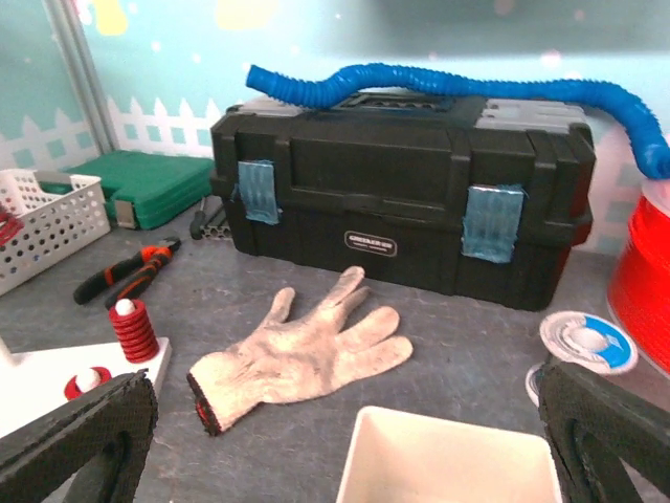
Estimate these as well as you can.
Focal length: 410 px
### How far is pixel 230,143 from where the picture was taken in inches? No need to be exact. Tell me briefly.
The camera is 18 inches from pixel 230,143.

### Camera distance of pixel 42,119 in inches? No need to be exact. Tell me briefly.
I'd say 27 inches.

### Depth estimate for the white tray @ 450,466, please. [inches] No need to be exact. Tell me briefly.
Approximately 9 inches.

### How far does the camera sit from pixel 455,322 in inches? No need to be exact. Tell me briefly.
16 inches.

### pixel 572,366 vs pixel 596,123, which is further away
Tell me briefly.
Looks like pixel 596,123.

### Where along the depth axis is pixel 362,134, counting from the camera in inches? No need to be exact. Tell me briefly.
Approximately 16 inches.

### Could you work out the distance between the white tray @ 450,466 and pixel 230,143 in inches? No need to be exact. Tell me briefly.
My estimate is 14 inches.

### Straight-line distance, pixel 596,123 to pixel 455,322 in inches? No need to be exact. Tell me briefly.
approx 12 inches

